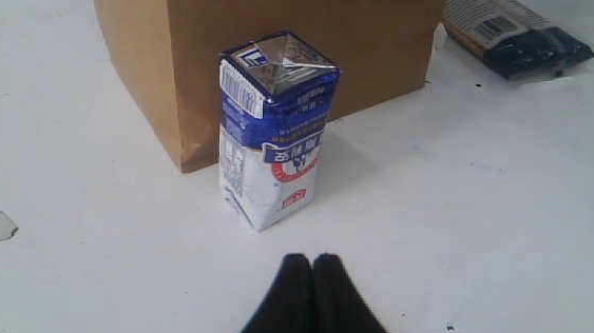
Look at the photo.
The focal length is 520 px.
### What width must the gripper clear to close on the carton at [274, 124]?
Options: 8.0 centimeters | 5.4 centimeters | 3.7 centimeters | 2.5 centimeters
5.4 centimeters

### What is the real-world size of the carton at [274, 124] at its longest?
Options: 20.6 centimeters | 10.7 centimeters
10.7 centimeters

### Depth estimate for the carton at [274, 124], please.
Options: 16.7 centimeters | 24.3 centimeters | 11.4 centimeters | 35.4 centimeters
24.3 centimeters

